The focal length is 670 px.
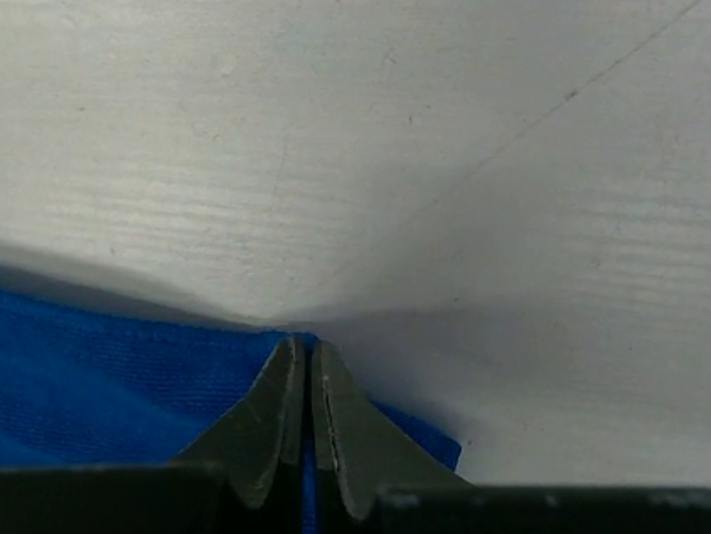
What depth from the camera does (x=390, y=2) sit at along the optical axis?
132 millimetres

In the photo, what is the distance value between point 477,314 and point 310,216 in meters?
0.044

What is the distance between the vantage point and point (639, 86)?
12.8 cm

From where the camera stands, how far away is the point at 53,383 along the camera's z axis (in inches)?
7.30

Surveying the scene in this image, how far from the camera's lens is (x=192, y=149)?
0.502ft

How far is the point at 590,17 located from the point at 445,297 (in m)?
0.064

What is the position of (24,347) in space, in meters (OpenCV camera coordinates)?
(-0.094, 0.023, 0.182)

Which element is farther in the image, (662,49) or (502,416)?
(502,416)

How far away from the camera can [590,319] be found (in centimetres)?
14.7

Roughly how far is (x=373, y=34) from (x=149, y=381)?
0.350 ft

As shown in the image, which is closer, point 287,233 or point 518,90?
point 518,90

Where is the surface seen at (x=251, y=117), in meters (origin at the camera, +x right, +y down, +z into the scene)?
(-0.023, -0.033, 0.147)

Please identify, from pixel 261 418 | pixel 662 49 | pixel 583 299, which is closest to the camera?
pixel 261 418

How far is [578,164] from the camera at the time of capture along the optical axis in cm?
13.6

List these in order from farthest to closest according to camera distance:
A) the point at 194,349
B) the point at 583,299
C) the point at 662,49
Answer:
the point at 194,349 > the point at 583,299 > the point at 662,49

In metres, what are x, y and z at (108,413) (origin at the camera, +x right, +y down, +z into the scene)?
(-0.071, 0.042, 0.185)

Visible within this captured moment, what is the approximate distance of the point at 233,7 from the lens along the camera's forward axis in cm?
13.9

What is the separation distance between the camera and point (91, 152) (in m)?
0.159

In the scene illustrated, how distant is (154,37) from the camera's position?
0.145 m

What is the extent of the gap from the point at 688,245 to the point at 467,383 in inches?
2.22

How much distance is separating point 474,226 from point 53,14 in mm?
107

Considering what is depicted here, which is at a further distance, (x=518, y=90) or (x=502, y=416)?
(x=502, y=416)

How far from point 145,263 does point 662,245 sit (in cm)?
12.0
